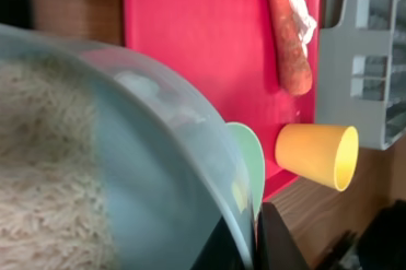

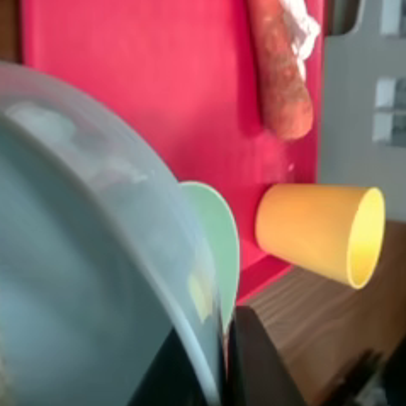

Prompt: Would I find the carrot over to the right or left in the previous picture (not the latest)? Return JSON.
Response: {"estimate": "right"}

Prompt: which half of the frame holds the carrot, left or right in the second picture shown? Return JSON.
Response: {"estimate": "right"}

